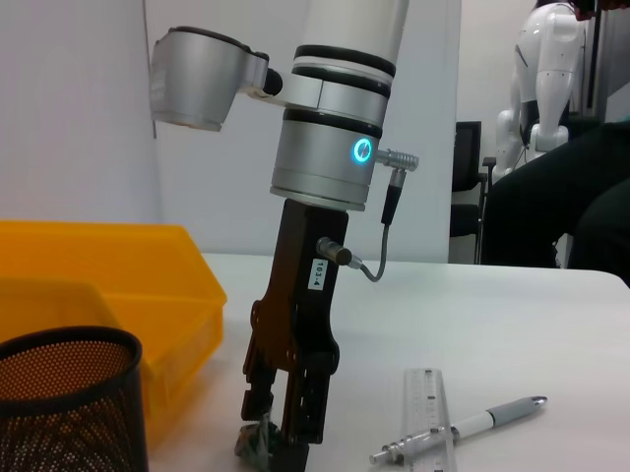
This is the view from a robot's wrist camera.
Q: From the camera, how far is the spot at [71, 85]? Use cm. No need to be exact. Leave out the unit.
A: 64
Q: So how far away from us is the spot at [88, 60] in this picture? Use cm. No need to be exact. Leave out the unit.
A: 67
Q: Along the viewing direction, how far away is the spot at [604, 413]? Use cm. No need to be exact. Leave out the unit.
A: 43
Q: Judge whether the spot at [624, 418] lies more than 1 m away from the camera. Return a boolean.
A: False
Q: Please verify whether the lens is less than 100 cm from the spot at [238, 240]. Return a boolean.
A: True
